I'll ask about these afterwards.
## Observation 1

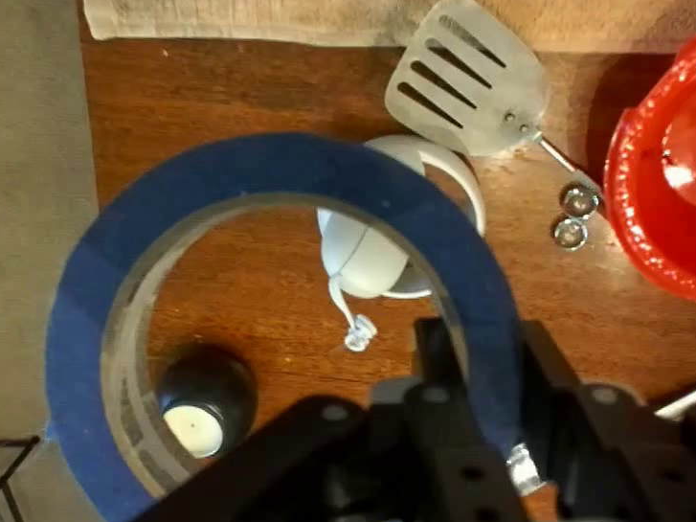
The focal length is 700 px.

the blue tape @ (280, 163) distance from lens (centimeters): 15.3
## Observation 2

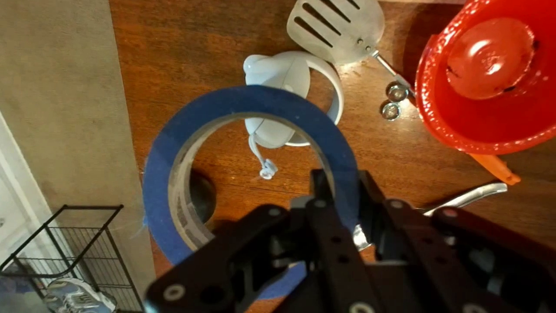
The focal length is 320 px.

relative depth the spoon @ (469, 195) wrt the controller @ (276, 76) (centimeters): 7.8
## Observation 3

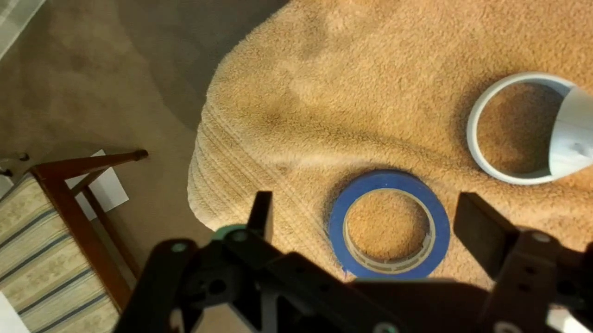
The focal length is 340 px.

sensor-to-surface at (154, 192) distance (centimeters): 123.8
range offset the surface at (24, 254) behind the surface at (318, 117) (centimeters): 53.7
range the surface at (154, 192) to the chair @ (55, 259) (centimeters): 42.2
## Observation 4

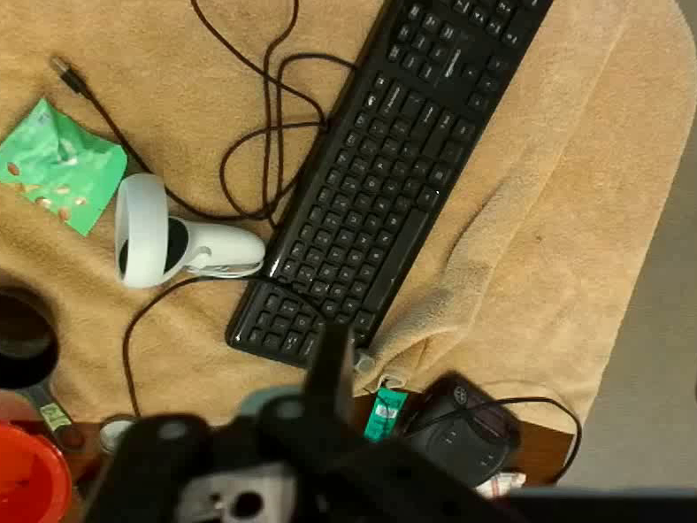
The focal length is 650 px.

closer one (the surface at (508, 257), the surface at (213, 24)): surface at (213, 24)
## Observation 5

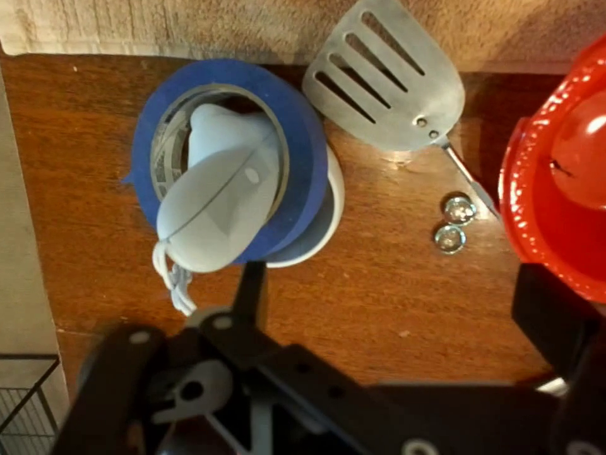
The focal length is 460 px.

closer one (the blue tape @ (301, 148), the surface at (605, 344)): surface at (605, 344)
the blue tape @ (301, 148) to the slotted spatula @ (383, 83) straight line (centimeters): 6.6
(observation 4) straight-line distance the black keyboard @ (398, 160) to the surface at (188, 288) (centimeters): 23.2
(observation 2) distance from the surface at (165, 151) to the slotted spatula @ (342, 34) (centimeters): 20.1
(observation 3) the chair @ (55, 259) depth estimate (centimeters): 84.8
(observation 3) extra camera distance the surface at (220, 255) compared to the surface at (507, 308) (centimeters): 3.8
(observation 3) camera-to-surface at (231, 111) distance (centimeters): 34.3
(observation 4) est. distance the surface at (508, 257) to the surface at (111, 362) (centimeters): 41.6
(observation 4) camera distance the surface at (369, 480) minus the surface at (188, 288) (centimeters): -53.9
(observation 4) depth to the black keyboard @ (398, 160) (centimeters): 60.9
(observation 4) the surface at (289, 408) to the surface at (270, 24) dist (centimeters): 50.5
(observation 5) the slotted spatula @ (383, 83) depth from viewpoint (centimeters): 24.5
